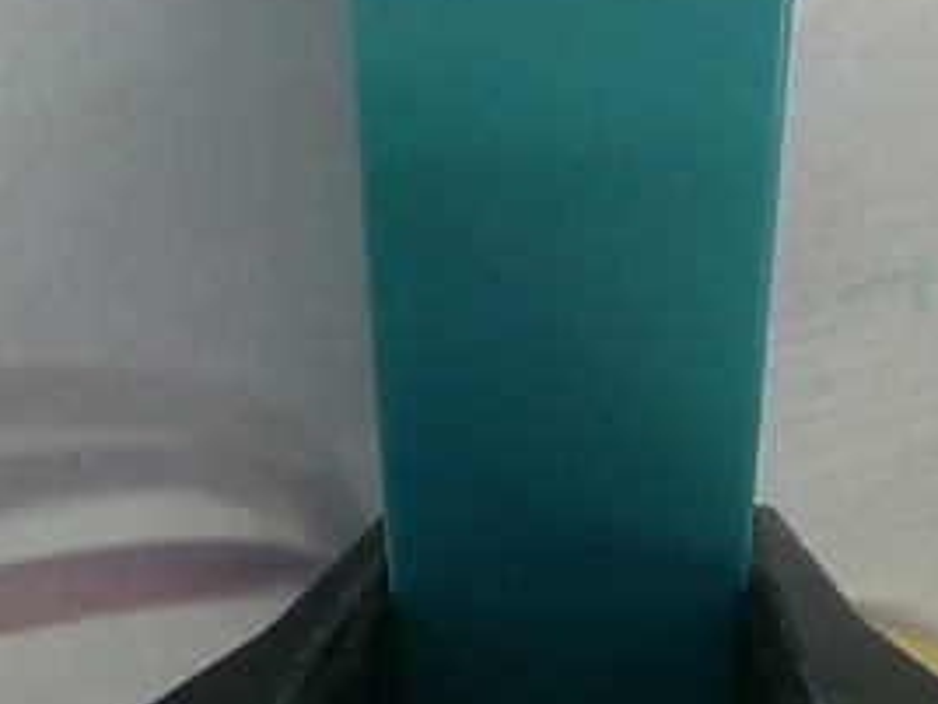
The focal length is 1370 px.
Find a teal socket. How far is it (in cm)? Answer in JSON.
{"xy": [572, 36], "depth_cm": 9.4}
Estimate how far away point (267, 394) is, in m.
0.163
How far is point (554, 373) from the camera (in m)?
0.107
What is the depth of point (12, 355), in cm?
15.1
